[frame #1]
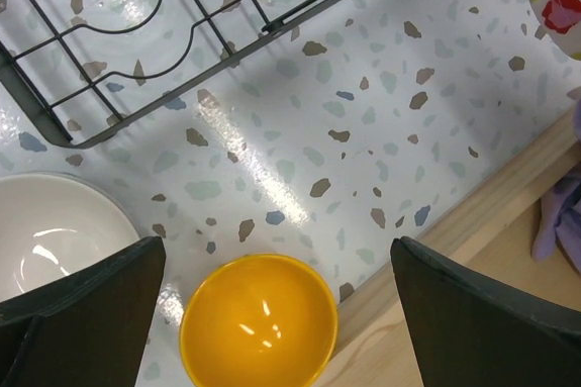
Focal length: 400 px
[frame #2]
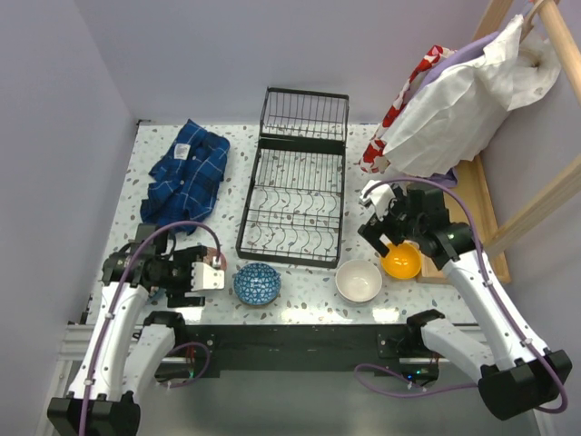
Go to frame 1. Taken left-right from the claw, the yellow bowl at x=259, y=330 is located 1.5cm to the left.
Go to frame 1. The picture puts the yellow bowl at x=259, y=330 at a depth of 30.8cm.
